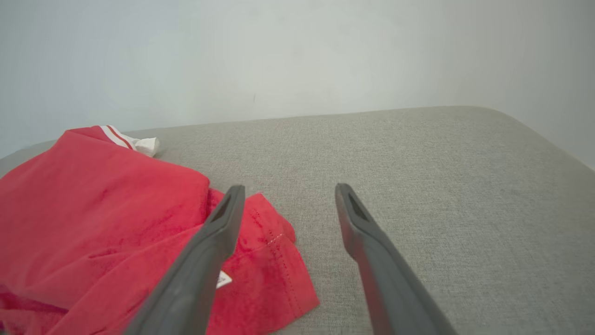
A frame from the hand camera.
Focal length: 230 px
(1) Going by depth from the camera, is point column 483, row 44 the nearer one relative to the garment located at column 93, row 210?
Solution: No.
